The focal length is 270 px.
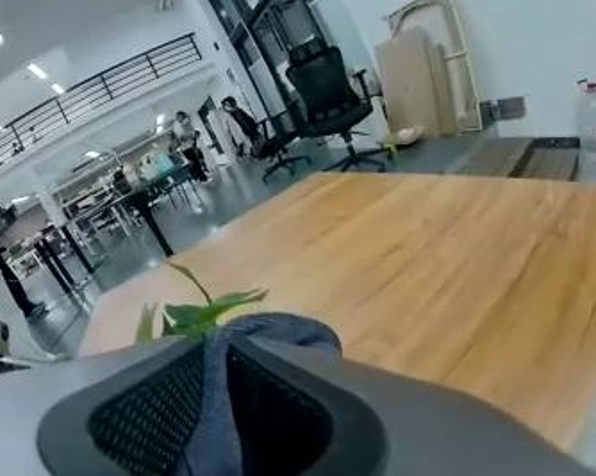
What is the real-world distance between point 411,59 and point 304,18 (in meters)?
2.231

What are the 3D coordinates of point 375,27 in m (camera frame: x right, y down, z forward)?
(0.950, -2.174, 2.428)

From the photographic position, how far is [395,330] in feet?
1.200

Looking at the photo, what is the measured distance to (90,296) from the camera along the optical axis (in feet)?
7.705

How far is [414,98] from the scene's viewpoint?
7.831 feet

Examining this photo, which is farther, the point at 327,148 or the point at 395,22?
the point at 327,148

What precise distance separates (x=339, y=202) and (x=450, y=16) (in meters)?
2.310

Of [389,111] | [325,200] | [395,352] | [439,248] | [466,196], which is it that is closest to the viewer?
[395,352]

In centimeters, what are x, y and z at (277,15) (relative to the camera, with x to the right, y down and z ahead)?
(-14.7, -378.7, 374.9)

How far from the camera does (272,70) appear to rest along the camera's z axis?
4.761 m

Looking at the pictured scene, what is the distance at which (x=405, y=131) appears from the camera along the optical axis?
2457mm

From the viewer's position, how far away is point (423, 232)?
0.523 meters

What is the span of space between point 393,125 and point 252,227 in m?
2.466

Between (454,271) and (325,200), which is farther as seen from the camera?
(325,200)

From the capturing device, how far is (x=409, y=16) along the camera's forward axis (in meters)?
2.058

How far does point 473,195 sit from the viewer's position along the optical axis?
55.1cm

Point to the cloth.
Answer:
[206,441]

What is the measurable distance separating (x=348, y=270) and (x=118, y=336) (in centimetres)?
57.3
